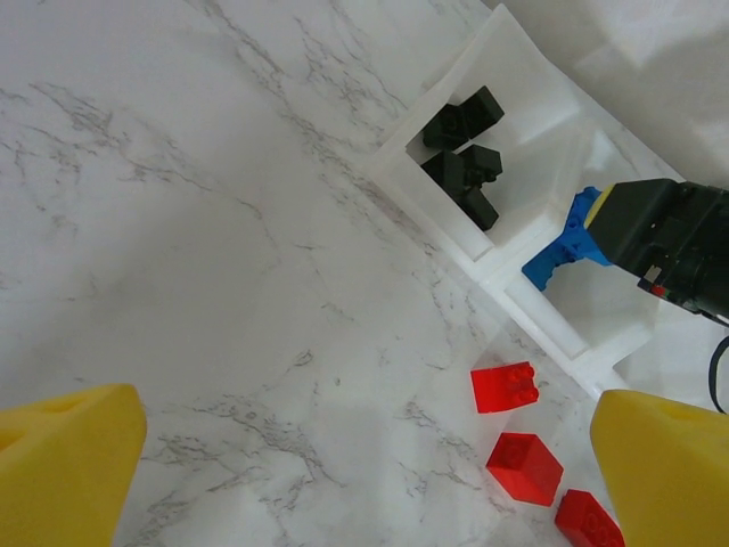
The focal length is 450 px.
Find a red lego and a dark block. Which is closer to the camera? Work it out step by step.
Red lego: pixel (522, 464), depth ≈ 30.5 cm
Dark block: pixel (482, 111), depth ≈ 38.2 cm
Depths: 30.5 < 38.2
Answer: red lego
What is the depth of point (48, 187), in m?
0.218
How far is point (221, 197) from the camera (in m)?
0.266
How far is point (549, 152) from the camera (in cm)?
36.7
